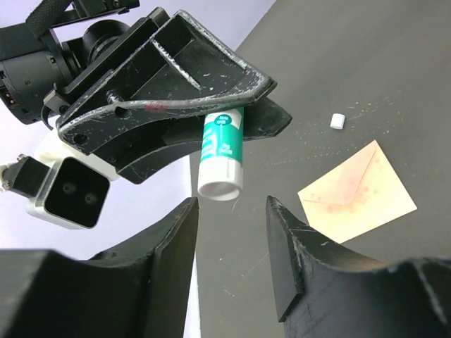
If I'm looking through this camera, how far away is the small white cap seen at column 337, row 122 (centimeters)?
Estimated at 45 centimeters.
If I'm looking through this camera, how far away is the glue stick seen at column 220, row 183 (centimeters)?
Estimated at 11 centimeters.
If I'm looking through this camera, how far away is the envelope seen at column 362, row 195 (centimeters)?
Estimated at 40 centimeters.
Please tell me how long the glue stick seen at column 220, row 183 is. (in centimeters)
I make the glue stick seen at column 220, row 183 about 4 centimeters.
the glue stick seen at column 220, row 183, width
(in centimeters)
The glue stick seen at column 220, row 183: about 2 centimeters.
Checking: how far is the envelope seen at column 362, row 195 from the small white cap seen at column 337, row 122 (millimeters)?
I get 125 millimeters.
